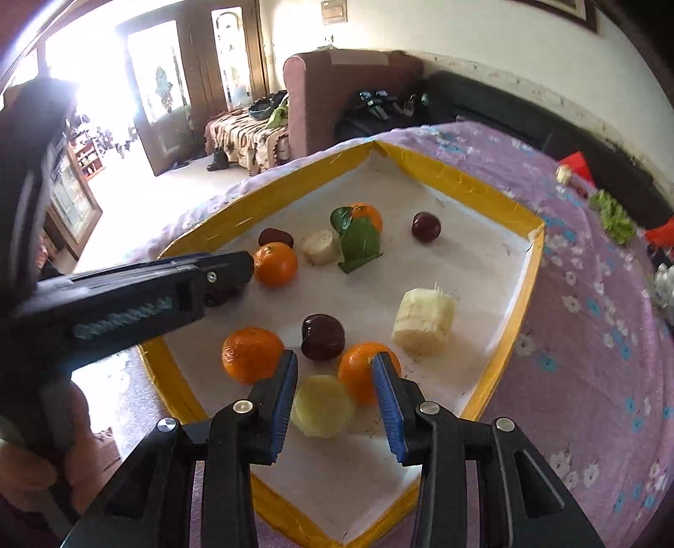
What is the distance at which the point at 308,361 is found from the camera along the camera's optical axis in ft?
0.525

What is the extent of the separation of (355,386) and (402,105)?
5.461 ft

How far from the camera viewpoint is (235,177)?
1.849 meters

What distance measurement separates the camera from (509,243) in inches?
8.82

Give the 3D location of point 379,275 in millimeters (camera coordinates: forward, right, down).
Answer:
(203, 37, -13)

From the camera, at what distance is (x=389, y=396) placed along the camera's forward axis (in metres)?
0.084

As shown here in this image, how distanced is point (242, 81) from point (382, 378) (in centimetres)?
341.6

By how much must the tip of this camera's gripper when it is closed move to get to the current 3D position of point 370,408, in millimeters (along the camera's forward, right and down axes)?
(13, 21, 33)

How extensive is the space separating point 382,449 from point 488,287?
0.508 ft

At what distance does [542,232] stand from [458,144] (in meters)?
0.311

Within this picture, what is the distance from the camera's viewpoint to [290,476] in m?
0.118

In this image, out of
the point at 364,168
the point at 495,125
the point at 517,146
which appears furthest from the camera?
the point at 495,125

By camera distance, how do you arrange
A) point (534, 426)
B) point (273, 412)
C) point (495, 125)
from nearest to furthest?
point (273, 412), point (534, 426), point (495, 125)

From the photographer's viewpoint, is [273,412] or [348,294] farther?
[348,294]

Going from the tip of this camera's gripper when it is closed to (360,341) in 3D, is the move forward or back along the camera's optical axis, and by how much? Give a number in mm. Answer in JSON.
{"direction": "forward", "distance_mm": 40}

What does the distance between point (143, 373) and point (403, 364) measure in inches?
7.31

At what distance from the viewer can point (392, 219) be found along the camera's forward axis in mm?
244

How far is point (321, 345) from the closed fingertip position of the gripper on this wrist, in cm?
2.2

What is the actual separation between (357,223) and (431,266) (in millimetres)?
72

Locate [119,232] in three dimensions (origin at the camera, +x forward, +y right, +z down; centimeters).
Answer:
(159.2, -181.0, -49.8)

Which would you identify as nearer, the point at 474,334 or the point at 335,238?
the point at 474,334

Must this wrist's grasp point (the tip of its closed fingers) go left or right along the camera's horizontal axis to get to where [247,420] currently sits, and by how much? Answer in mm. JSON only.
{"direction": "left", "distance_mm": 28}

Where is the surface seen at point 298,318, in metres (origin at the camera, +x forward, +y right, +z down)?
(0.181, -0.024, 0.019)

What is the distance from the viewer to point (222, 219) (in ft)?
0.665

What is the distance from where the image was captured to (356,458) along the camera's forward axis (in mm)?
124

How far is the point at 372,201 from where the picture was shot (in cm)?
26.2

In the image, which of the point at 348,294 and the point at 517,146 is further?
the point at 517,146
